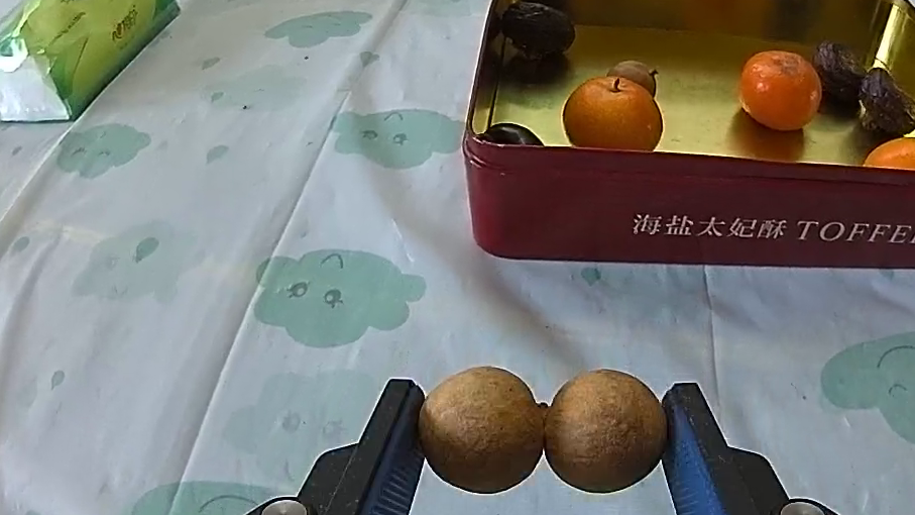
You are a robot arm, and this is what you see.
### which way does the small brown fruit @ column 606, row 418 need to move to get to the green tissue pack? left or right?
Left

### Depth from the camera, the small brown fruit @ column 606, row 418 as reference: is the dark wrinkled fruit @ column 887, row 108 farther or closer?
Farther

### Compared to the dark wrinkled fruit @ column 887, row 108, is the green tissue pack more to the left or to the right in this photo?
Left

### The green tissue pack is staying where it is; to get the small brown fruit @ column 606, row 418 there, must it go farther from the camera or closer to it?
Farther

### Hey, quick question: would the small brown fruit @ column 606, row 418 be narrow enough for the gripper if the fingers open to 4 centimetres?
Yes

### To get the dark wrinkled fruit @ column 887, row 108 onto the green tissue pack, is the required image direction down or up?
Up

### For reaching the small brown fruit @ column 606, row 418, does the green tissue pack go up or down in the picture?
Down

